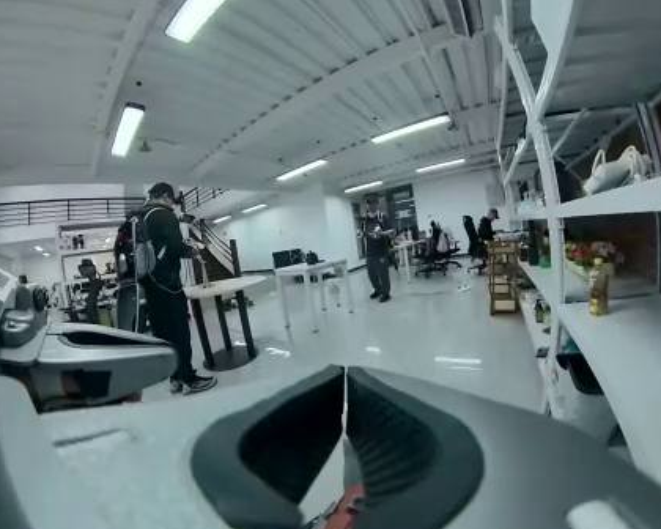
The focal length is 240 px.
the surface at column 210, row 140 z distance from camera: 3.33m
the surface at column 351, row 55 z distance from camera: 1.95m
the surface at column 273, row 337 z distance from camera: 2.75m
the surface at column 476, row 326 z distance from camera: 2.04m
